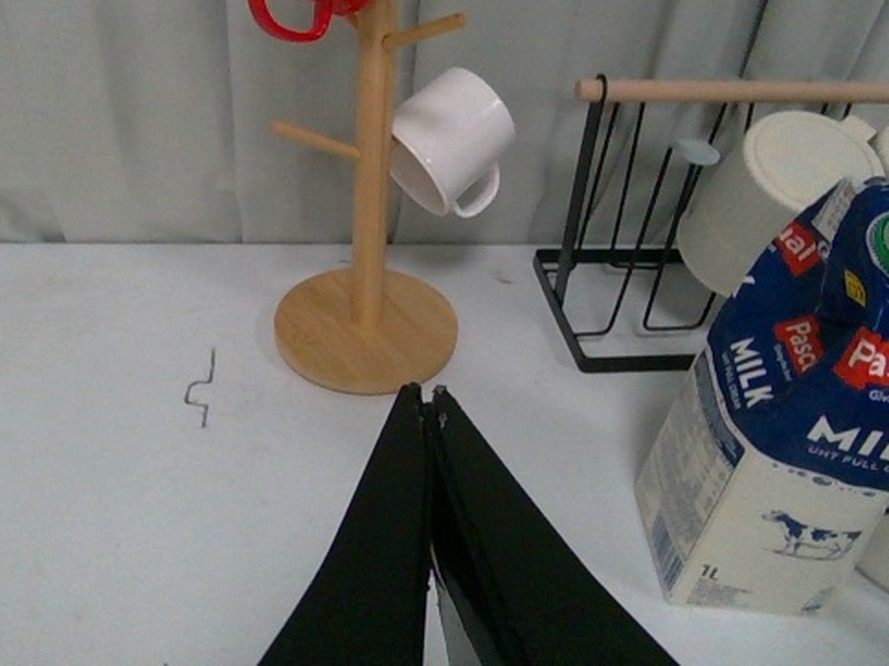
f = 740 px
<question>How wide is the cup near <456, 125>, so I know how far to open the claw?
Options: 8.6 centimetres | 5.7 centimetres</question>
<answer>8.6 centimetres</answer>
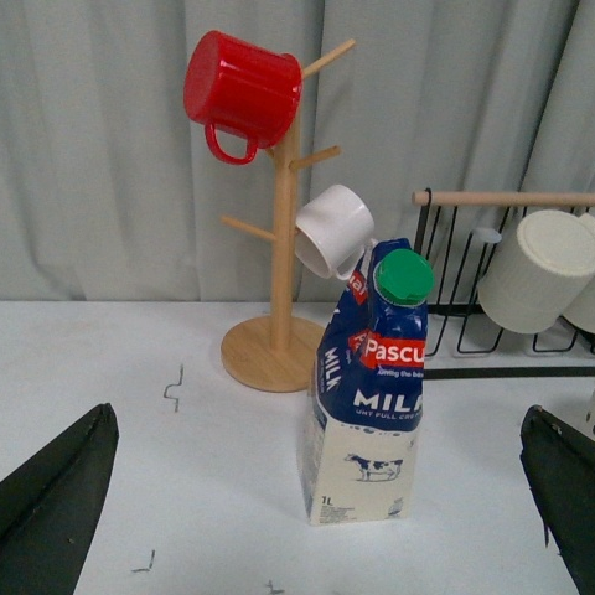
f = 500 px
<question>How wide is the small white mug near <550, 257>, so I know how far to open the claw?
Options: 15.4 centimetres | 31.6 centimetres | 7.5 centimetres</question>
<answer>7.5 centimetres</answer>
